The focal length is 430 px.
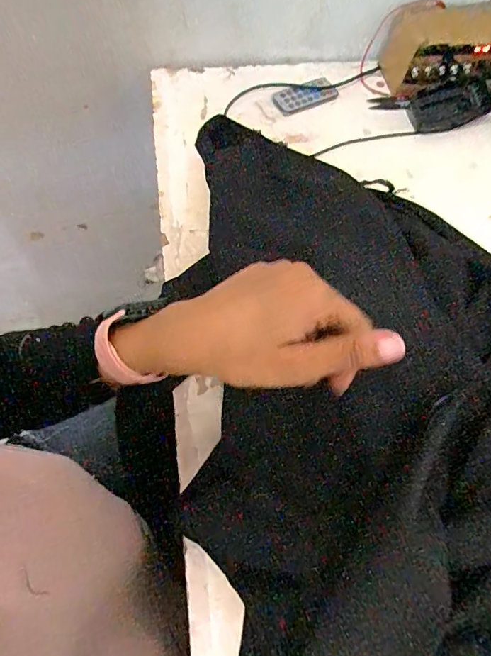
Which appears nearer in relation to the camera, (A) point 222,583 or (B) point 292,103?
(A) point 222,583

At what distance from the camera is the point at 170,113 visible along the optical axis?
535 millimetres

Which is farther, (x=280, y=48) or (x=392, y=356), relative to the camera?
(x=280, y=48)

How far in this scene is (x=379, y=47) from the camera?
0.558 metres

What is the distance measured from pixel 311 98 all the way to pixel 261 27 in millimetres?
104

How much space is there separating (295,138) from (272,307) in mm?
353

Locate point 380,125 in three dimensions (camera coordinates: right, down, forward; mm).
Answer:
(167, -251, 533)

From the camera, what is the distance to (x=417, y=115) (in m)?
0.545

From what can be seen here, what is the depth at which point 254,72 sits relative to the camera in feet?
1.811

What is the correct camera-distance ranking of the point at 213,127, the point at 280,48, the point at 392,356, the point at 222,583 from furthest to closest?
the point at 280,48 > the point at 213,127 > the point at 222,583 > the point at 392,356

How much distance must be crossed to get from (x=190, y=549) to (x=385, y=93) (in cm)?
57.6

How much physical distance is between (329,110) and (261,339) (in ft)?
1.368

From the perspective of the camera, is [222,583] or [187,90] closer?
[222,583]

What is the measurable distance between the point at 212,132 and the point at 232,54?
0.184 m

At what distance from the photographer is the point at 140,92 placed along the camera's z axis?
0.497 m

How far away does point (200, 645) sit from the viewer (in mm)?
315

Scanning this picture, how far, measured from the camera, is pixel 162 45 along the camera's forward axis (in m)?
0.504

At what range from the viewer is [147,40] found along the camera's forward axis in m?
0.484

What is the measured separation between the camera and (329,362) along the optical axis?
9.44 inches

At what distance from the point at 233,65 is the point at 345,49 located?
0.161 m

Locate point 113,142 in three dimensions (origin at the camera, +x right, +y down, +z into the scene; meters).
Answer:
(-0.167, -0.234, 0.536)

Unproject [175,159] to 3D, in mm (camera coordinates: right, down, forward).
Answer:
(-85, -203, 514)

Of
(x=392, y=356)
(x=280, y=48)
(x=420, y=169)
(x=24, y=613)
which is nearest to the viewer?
(x=24, y=613)
